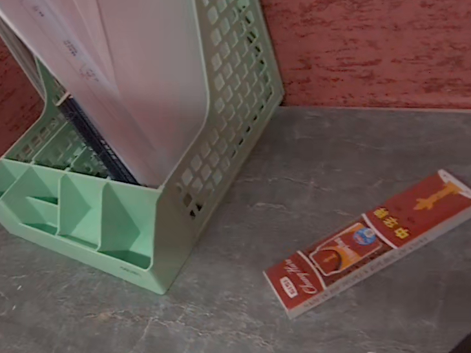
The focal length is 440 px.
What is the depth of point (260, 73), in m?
0.563
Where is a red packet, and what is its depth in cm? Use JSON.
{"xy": [440, 203], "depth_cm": 38.8}
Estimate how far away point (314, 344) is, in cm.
36.9
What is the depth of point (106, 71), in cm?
44.2
